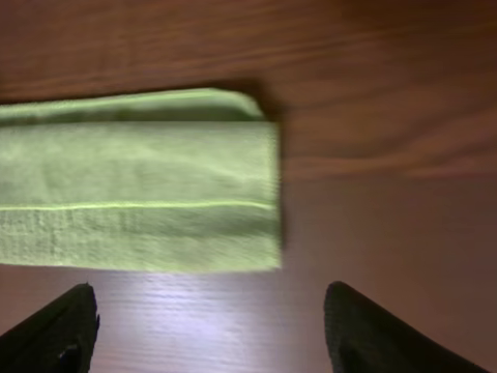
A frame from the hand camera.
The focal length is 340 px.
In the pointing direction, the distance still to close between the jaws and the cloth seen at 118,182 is 150 mm.
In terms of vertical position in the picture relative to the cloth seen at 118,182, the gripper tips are further down.
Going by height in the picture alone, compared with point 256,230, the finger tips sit lower.
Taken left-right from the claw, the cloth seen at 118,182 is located 65 mm to the left.
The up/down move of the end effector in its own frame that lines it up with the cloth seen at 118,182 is 29 mm down.
